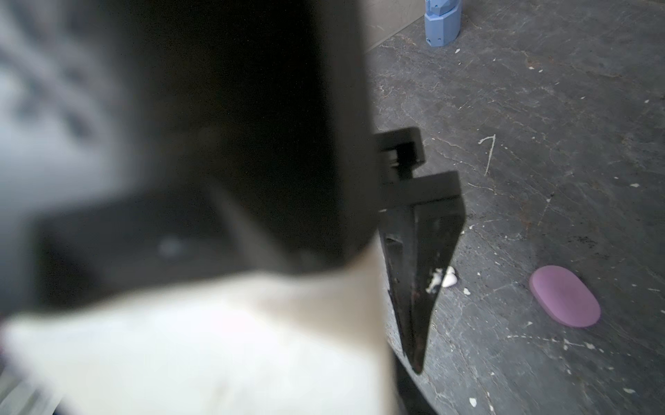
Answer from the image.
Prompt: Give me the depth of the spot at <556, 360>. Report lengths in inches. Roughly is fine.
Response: Maybe 10 inches.

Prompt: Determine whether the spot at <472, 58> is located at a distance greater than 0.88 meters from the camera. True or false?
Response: False.

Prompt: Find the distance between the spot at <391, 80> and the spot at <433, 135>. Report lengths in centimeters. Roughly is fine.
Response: Around 17 centimeters.

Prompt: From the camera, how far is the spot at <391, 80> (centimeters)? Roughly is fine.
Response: Roughly 50 centimeters.

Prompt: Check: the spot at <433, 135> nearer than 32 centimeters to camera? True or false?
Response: False.

